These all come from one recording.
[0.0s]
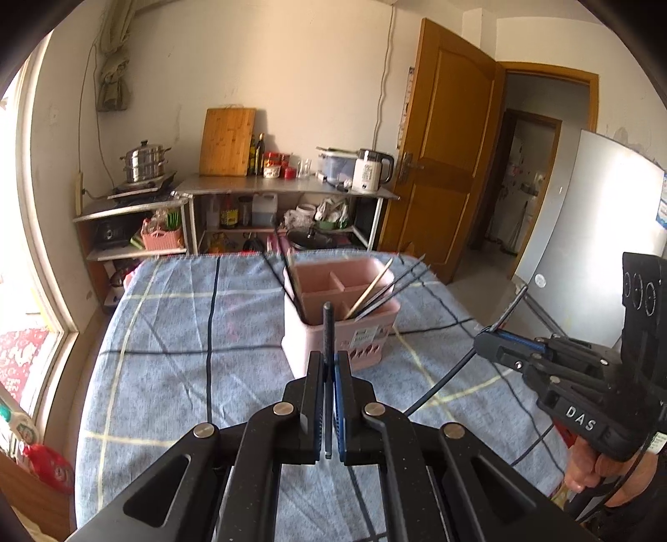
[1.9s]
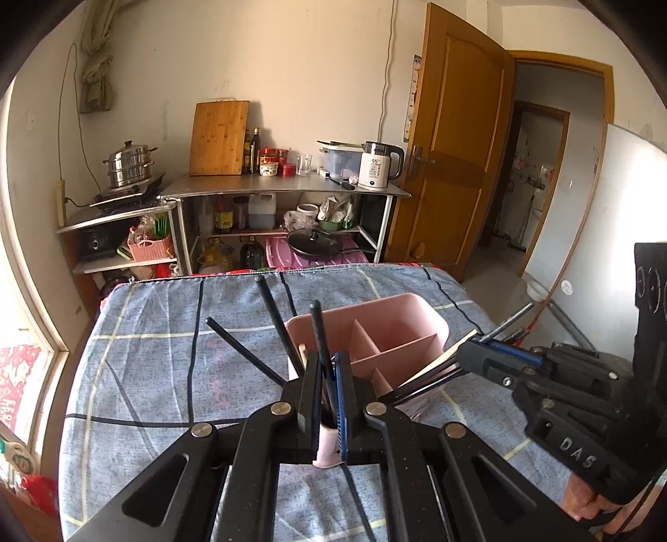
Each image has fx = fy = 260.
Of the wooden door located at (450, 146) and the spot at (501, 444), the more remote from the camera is the wooden door located at (450, 146).
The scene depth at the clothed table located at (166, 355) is 0.31 m.
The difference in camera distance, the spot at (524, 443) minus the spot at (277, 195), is -1.19 m.
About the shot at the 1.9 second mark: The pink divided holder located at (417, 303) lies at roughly 0.26 m from the camera.
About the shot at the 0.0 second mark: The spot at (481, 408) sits 0.33 m from the camera.
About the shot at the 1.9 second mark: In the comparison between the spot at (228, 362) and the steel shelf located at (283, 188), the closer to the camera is the spot at (228, 362).
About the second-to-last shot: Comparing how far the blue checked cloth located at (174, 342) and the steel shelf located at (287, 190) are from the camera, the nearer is the blue checked cloth.
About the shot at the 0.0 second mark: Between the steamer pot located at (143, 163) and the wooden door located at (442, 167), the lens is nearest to the steamer pot.
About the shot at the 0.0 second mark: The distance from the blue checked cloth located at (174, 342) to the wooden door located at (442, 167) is 1.68 m.
